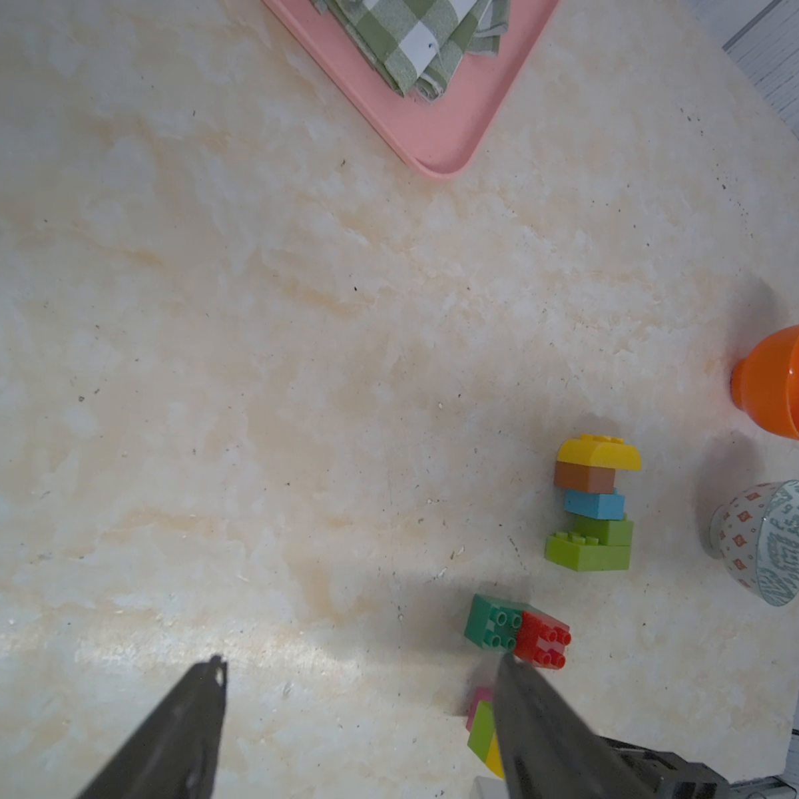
Prompt: How big is the sideways gap from the hand to the pink tray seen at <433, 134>, and which way?
Response: Just about 5.6 centimeters right.

Prompt: left/right + up/down from the gripper's centerline to the green checked cloth seen at <415, 37>
Response: Adjust 4.0 centimeters right and 16.1 centimeters up.

Prompt: how far forward must the claw go to be level with the pink tray
Response: The pink tray is 27.9 centimeters ahead.

Prompt: how far till the fingertips are even with the green checked cloth seen at <415, 37>
Response: 27.6 centimeters ahead.

